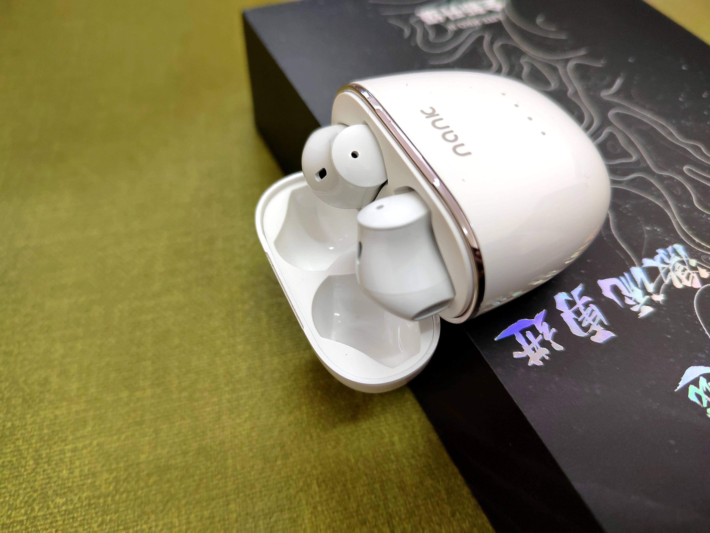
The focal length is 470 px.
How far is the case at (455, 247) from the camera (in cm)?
9.7
